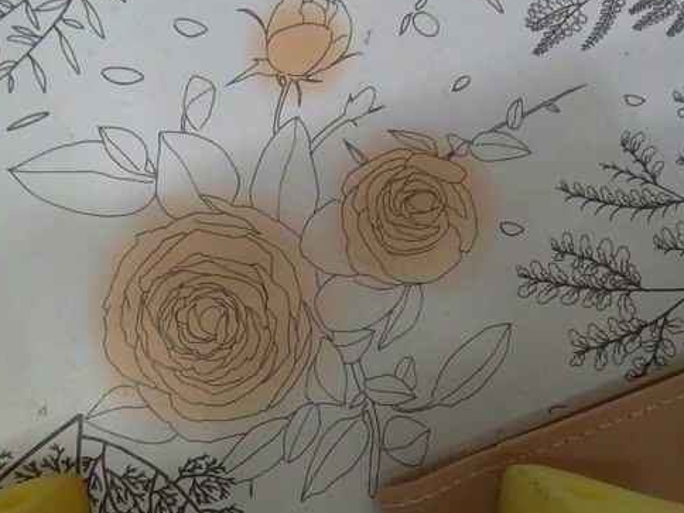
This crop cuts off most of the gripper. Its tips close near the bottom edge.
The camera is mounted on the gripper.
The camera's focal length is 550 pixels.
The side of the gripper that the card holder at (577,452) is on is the right.
